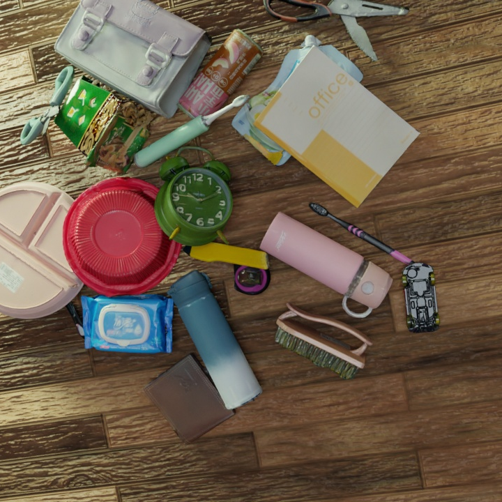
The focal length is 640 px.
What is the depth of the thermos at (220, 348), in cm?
100.6
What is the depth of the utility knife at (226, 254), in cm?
99.6
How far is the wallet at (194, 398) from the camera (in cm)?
103.8
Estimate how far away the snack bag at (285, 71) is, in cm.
97.0
